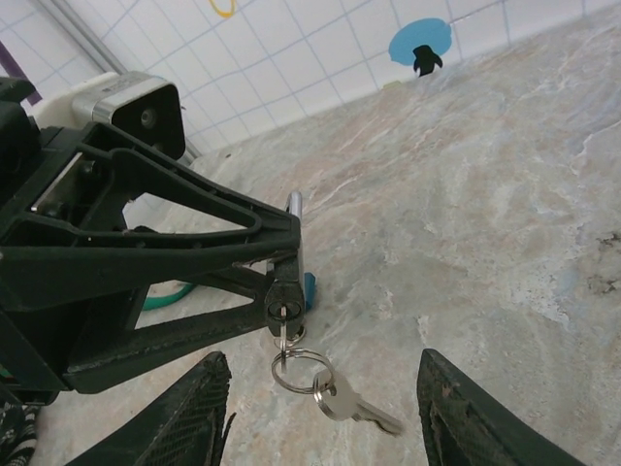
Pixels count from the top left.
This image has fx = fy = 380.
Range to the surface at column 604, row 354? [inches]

Close to 7.4 in.

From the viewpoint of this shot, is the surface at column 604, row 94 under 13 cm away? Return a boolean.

False

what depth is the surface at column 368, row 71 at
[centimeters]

The depth is 58.8 cm.

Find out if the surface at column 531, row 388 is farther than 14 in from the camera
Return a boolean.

False

